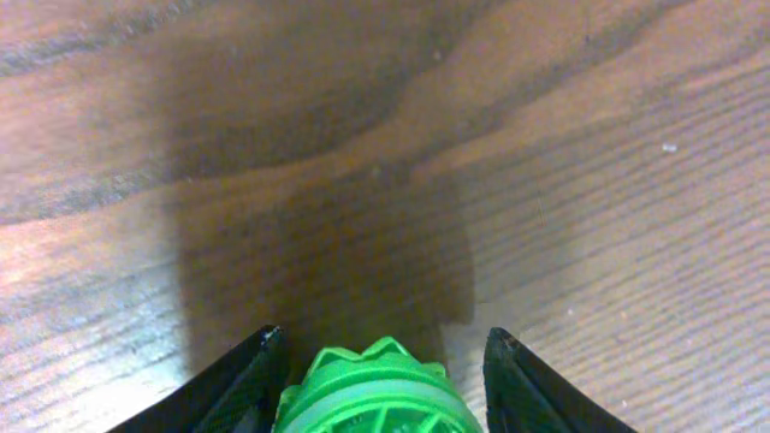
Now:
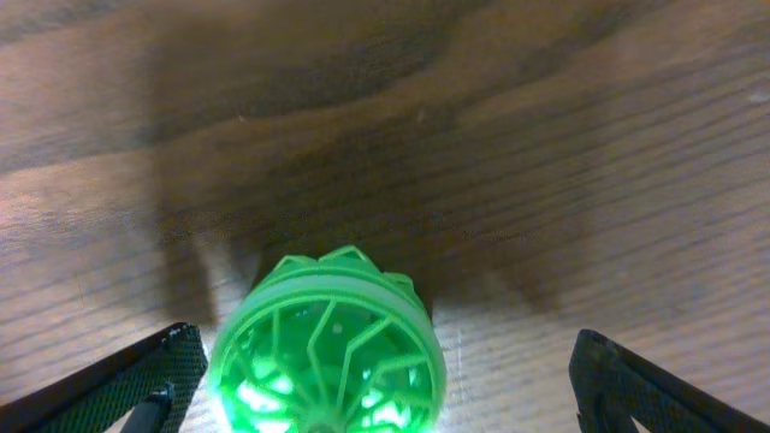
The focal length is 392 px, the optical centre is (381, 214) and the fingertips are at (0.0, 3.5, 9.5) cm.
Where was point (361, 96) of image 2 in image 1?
[314, 154]
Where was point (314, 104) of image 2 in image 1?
[267, 162]
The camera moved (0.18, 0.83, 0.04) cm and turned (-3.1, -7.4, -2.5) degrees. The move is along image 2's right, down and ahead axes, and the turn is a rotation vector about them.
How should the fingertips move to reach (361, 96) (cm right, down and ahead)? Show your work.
Same point in image 1: (314, 154)
Lens distortion: small
With the camera's turn undone = (314, 154) rotated by (3.1, 7.4, 2.5) degrees = (368, 131)
Parallax in y = 131 - 96 = 35 px
Pixels from centre = 131 - 214 = -83 px
Depth = (focal length * move down - pixels from centre * move ahead) / parallax = (392 * 0.83 - (-83) * 0.04) / 35 = (325.36 - (-3.32)) / 35 = 328.68 / 35 = 9.4 cm
Right of the camera = (x - centre x) * depth / focal length = (361 - 381) * 9.4 / 392 = -0.5 cm
Down from the camera = (y - centre y) * depth / focal length = (96 - 214) * 9.4 / 392 = -2.8 cm
From the fingertips = (right, down, depth) - fingertips = (-0.5, -2.8, 9.4) - (0.0, 3.5, 9.5) = (-0.5, -6.3, -0.1) cm
Between the fingers? no
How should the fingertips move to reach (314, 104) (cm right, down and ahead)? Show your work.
Same point in image 1: (267, 162)
Lens distortion: small
With the camera's turn undone = (267, 162) rotated by (3.1, 7.4, 2.5) degrees = (322, 138)
Parallax in y = 138 - 104 = 34 px
Pixels from centre = 138 - 214 = -76 px
Depth = (focal length * move down - pixels from centre * move ahead) / parallax = (392 * 0.83 - (-76) * 0.04) / 34 = (325.36 - (-3.04)) / 34 = 328.4 / 34 = 9.7 cm
Right of the camera = (x - centre x) * depth / focal length = (314 - 381) * 9.7 / 392 = -1.7 cm
Down from the camera = (y - centre y) * depth / focal length = (104 - 214) * 9.7 / 392 = -2.7 cm
From the fingertips = (right, down, depth) - fingertips = (-1.7, -2.7, 9.7) - (0.0, 3.5, 9.5) = (-1.7, -6.2, 0.2) cm
Between the fingers? no
